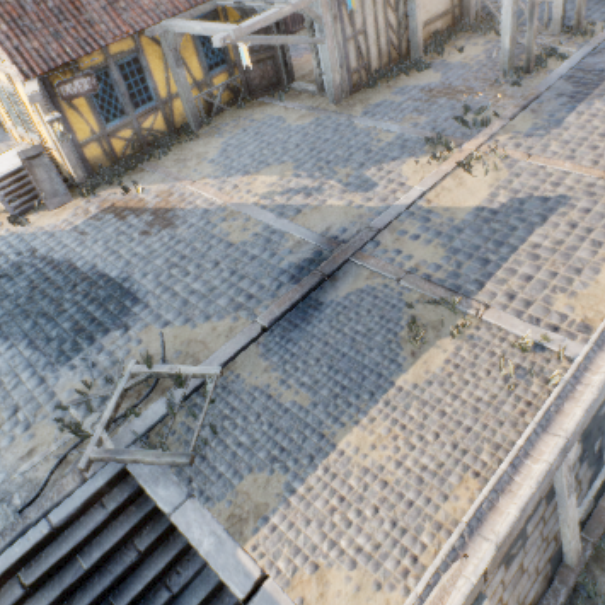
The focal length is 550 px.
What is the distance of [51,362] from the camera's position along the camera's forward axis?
898 centimetres

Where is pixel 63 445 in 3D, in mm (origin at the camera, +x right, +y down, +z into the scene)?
(-3312, 1948, 7709)

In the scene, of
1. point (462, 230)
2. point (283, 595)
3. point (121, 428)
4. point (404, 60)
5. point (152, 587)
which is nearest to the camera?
point (283, 595)

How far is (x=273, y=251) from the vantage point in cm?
999

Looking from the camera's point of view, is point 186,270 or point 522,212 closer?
point 522,212

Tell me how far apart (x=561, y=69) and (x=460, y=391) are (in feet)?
32.7

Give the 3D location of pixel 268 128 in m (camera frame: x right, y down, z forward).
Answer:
(-0.89, -4.56, 13.82)

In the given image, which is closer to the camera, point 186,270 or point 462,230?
point 462,230

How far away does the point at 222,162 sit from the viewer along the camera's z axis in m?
12.9

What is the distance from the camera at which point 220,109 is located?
15.1 m

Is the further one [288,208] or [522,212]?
[288,208]

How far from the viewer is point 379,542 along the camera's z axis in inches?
238

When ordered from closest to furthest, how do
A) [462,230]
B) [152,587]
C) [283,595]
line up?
[283,595], [152,587], [462,230]

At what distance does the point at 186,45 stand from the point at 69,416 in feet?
33.0

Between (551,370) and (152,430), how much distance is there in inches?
211

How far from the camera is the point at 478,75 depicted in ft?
45.1

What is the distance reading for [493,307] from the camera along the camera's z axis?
26.3ft

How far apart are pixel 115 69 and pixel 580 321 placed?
11313 millimetres

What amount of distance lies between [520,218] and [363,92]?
6862 millimetres

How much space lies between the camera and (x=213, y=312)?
9.10 meters

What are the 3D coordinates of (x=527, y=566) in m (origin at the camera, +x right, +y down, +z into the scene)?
(2.83, 3.29, 7.23)

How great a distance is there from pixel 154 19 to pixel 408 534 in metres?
12.1

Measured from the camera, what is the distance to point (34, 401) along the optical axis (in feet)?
27.6
